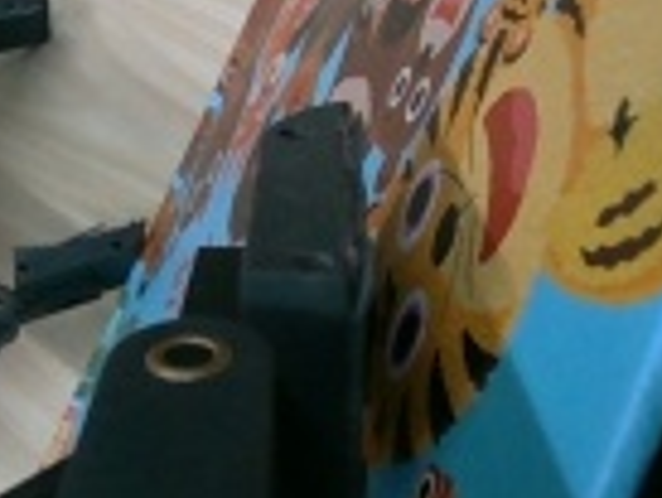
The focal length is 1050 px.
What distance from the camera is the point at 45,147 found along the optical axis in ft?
1.162

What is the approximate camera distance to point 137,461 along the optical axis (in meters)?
0.062

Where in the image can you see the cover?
(620, 74)

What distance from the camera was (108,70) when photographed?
1.133 ft

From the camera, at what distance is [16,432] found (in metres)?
0.341

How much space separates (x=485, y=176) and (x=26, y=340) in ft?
0.908

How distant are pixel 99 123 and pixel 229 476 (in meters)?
0.297

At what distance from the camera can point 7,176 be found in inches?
14.18

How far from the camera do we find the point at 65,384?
0.334m

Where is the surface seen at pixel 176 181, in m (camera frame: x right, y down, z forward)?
(-0.046, -0.021, 0.312)

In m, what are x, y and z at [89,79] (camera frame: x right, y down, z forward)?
(-0.081, -0.057, 0.349)

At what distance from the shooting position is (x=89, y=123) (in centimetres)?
34.6

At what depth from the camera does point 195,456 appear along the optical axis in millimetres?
63
